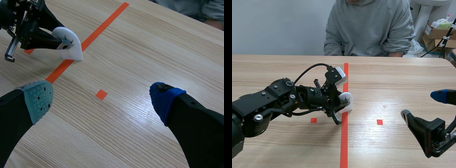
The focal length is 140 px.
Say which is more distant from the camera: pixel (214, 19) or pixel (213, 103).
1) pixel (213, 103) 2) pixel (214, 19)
2) pixel (214, 19)
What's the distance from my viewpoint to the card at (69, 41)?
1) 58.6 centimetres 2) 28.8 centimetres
2) 28.8 centimetres
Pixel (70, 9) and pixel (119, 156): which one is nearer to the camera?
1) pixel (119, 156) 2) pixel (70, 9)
1) pixel (119, 156)
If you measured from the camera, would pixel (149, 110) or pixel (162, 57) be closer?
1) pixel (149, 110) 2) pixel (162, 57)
1) pixel (149, 110)
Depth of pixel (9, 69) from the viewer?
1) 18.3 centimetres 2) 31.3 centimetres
2) 31.3 centimetres
